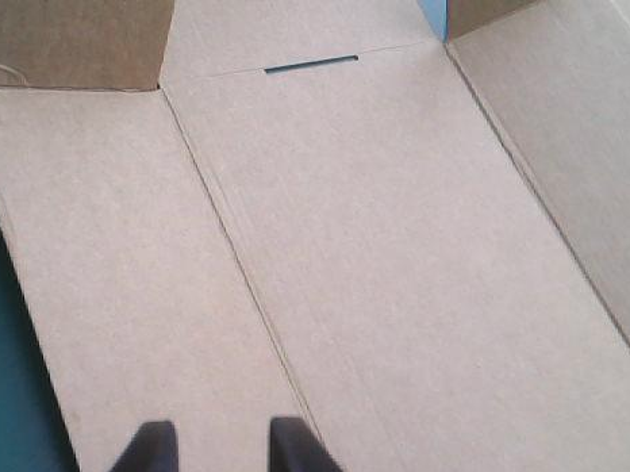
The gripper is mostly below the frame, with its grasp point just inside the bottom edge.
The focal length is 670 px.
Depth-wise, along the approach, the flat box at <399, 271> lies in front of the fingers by 0.201 metres.
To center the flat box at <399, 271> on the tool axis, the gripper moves 0.087 metres to the right and 0.032 metres down.
